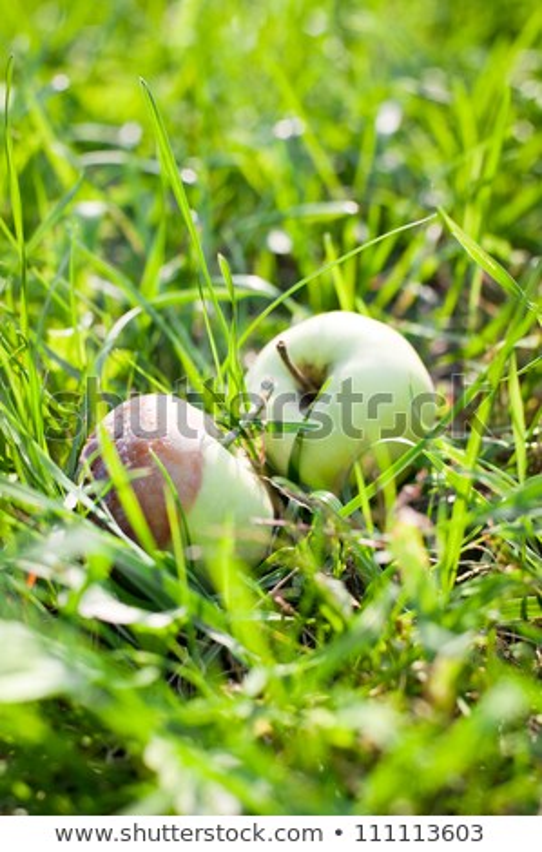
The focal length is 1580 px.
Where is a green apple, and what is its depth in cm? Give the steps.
Location: (187, 472)
Edge pixels: (106, 417), (269, 544)
Span in the image = √((269 − 106)² + (544 − 417)²) = 207 px
Real span ≈ 7.0 cm
Distance = focal length × real span ÷ span in the image = 1580 × 7.0 ÷ 207 = 53.4 cm
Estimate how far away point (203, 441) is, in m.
0.54
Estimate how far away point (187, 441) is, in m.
0.54
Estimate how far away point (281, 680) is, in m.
0.49
